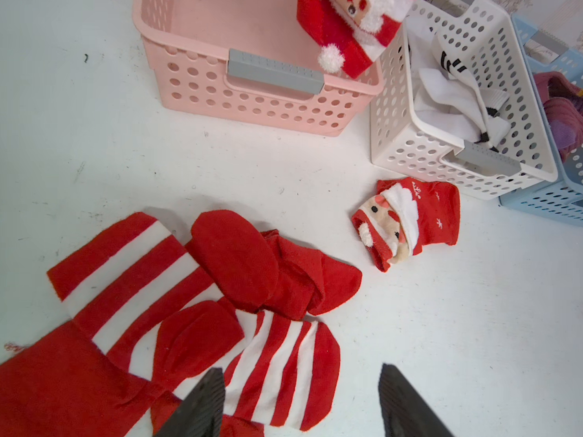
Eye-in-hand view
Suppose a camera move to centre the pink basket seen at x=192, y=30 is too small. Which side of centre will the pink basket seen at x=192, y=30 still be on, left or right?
left
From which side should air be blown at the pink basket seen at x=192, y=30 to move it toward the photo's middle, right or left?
left
